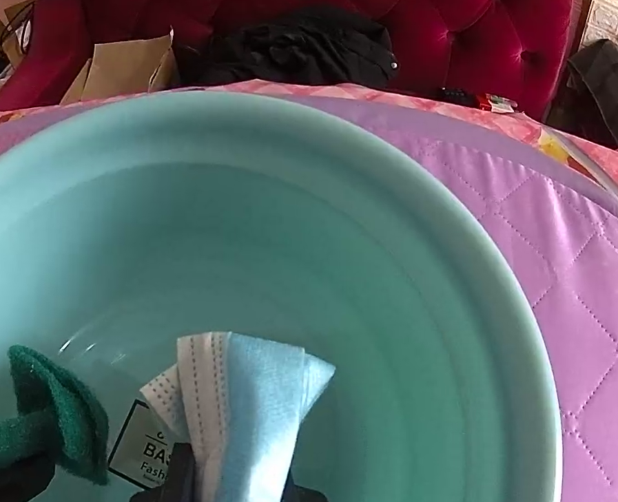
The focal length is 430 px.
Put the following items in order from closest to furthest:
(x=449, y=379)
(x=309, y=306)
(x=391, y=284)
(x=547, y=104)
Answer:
(x=449, y=379) < (x=391, y=284) < (x=309, y=306) < (x=547, y=104)

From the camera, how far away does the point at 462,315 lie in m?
0.12

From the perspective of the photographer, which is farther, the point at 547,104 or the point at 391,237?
the point at 547,104

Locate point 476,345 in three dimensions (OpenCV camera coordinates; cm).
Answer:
(5.1, 2.5, 11.8)

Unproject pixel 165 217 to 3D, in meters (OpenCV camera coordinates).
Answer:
(-0.064, -0.017, 0.187)

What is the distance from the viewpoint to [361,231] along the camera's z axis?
5.92 inches

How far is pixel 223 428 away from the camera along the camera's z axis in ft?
0.33

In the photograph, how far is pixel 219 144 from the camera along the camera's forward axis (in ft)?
0.55

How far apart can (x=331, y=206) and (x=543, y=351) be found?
0.09m

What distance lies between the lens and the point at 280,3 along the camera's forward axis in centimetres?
80.7

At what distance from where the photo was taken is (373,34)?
0.75 meters

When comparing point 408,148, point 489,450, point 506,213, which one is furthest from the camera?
point 408,148

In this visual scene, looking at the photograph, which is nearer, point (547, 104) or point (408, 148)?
point (408, 148)

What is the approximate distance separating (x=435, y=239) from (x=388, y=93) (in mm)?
260

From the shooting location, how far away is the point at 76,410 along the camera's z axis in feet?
0.37

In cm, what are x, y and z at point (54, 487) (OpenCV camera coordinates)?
(-12.5, 11.4, 15.8)

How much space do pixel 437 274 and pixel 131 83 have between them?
897 mm

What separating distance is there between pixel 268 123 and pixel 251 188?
0.093ft

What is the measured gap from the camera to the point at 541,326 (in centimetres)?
20.7

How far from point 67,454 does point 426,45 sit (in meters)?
0.96

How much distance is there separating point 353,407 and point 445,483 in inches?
2.33

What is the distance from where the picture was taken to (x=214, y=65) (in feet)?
2.44

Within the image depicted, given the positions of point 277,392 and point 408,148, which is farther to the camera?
point 408,148
